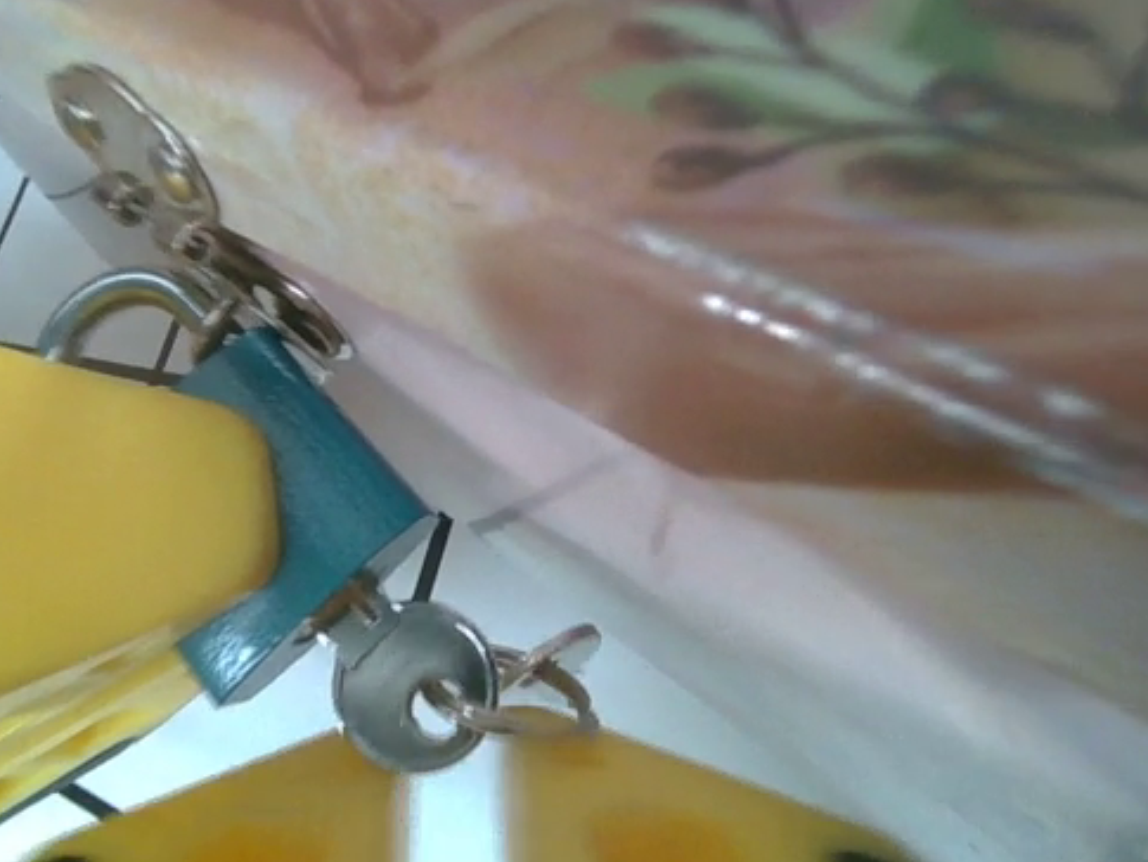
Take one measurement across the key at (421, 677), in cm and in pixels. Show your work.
True size ~ 1.5 cm
Endpoints: (334, 691), (496, 666)
Apparent size = sqrt((496 - 334)**2 + (691 - 666)**2) = 164 px
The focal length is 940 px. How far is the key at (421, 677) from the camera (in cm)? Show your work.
Depth = focal length * true size / apparent size = 940 * 1.5 / 164 = 8.6 cm
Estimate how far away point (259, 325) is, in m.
0.088
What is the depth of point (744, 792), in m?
0.071
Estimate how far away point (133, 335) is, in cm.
25.7
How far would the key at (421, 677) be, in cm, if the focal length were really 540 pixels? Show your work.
Depth = focal length * true size / apparent size = 540 * 1.5 / 164 = 4.9 cm
